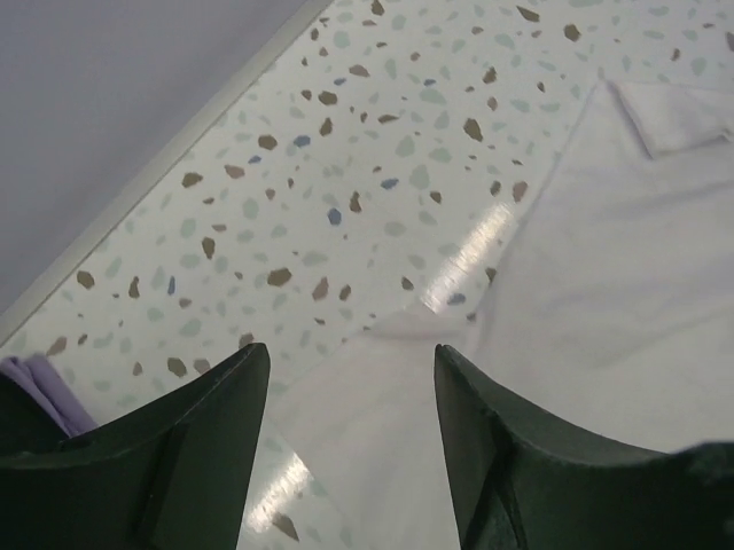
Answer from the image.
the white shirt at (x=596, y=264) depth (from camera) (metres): 0.369
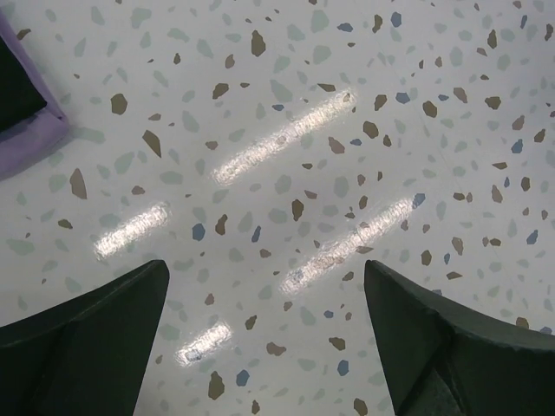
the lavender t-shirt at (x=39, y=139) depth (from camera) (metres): 0.274
